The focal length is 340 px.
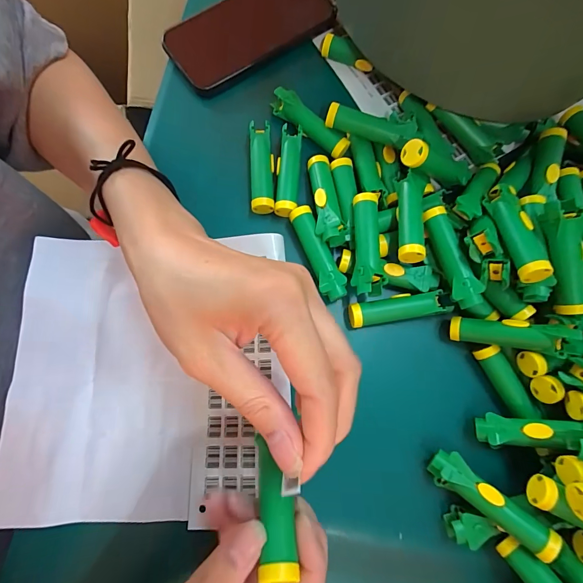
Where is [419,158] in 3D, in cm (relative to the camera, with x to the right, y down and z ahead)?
(9.5, -9.8, 25.4)

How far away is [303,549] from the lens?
16.7 cm

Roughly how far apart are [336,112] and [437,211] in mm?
120

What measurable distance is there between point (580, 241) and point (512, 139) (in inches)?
5.06

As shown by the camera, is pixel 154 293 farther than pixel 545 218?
No

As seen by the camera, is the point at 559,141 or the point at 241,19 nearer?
the point at 559,141

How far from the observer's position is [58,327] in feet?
0.875

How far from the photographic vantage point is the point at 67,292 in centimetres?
27.4

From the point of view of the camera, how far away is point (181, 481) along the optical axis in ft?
0.816

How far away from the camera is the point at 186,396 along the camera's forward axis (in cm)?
26.5

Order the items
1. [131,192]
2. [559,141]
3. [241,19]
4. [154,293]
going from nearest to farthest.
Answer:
[154,293] → [131,192] → [559,141] → [241,19]

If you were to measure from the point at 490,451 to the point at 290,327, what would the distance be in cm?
22.6

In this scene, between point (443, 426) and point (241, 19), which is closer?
point (443, 426)

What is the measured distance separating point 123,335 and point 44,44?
21.0cm

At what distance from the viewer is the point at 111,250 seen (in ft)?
0.945

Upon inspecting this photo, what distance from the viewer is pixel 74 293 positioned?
0.274 metres

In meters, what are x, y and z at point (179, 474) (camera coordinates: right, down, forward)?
(-0.081, 0.133, 0.250)

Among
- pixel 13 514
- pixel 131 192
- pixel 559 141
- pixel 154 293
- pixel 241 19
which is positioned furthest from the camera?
pixel 241 19

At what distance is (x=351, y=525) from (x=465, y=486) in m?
0.097

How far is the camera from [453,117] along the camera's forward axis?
11.69 inches

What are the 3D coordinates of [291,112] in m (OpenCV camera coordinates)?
(0.000, -0.161, 0.310)

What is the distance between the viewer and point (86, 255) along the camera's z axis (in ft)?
0.932

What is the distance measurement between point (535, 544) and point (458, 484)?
51mm
